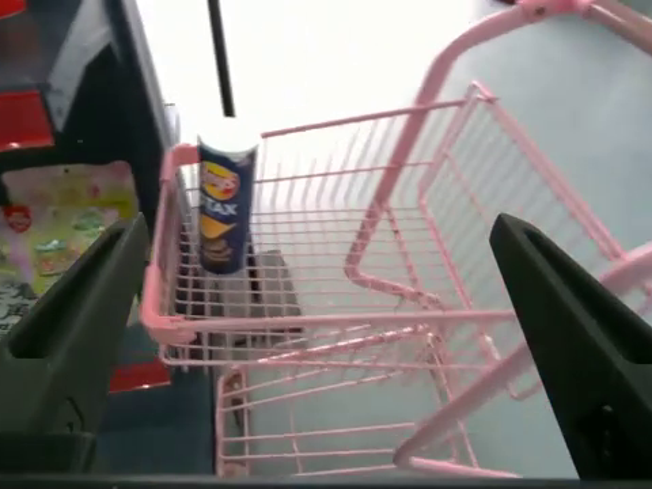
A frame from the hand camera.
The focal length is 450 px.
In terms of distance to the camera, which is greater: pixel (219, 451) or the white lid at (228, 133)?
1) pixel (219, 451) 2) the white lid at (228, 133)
1

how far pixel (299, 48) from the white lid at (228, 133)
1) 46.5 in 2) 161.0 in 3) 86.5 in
3

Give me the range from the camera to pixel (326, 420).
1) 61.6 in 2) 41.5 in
2

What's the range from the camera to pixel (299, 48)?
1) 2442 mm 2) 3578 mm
1

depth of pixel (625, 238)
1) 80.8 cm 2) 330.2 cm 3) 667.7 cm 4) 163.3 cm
4

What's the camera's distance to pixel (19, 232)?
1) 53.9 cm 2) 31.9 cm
1

